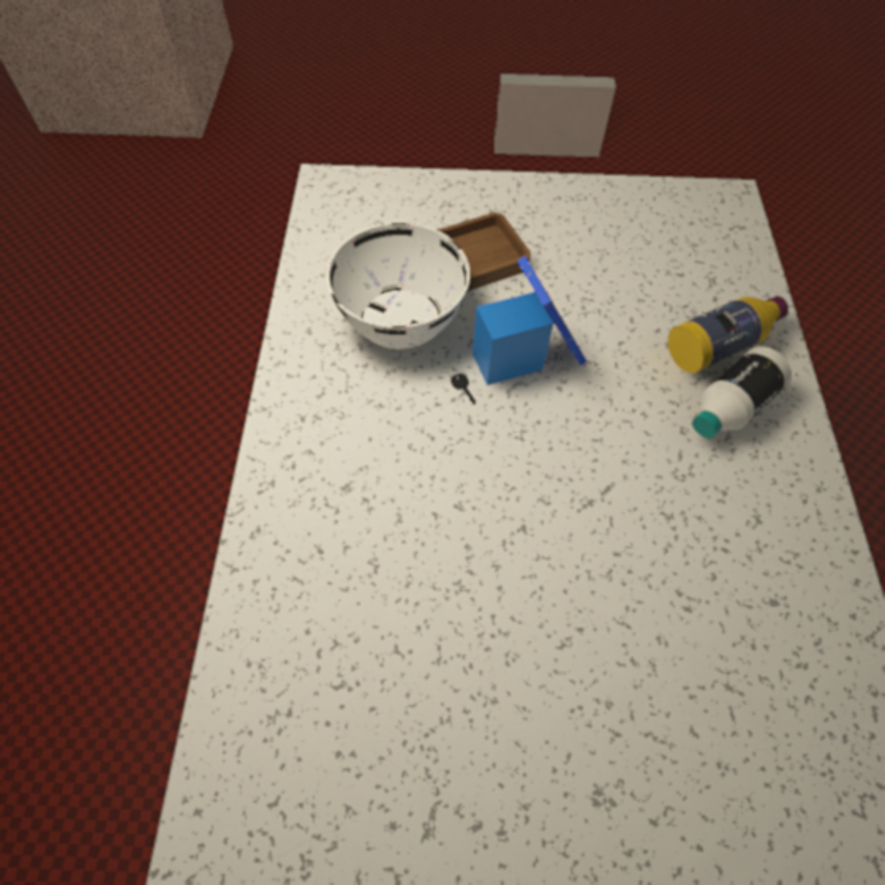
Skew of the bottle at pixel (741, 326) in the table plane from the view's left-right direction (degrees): 28
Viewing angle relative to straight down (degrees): 31
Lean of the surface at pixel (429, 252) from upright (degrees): 19
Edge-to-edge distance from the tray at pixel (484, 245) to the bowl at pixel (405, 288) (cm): 2.2
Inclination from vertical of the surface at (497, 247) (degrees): 90
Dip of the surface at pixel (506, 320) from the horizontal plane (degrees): 0
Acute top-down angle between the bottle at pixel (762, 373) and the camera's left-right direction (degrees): 42
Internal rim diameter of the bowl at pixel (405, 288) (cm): 16.5
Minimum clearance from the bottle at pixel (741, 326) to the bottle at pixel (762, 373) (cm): 0.8
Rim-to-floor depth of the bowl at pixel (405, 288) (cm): 8.2
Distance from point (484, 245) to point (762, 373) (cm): 40.1
